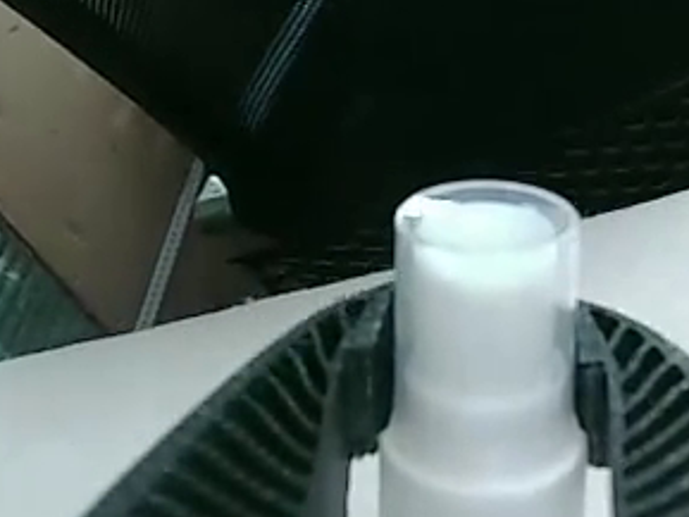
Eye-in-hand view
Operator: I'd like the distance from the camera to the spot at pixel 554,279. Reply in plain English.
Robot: That's 12.8 cm.
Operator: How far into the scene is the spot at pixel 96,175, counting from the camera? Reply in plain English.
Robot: The spot at pixel 96,175 sits about 173.9 cm away.
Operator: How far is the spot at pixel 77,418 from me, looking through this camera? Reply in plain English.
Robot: Looks like 51.4 cm.
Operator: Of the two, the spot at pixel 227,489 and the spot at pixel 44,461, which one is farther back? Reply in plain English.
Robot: The farther one is the spot at pixel 44,461.
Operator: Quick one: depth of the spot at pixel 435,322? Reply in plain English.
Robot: It's about 13.0 cm away.
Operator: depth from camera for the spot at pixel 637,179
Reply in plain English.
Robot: Estimated at 65.5 cm.
